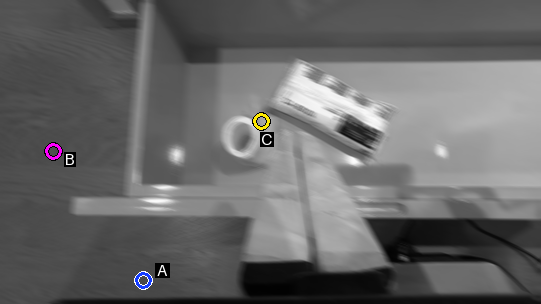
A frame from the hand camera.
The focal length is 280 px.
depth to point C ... 50 centimetres
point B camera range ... 92 centimetres
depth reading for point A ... 85 centimetres
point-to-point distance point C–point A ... 68 centimetres
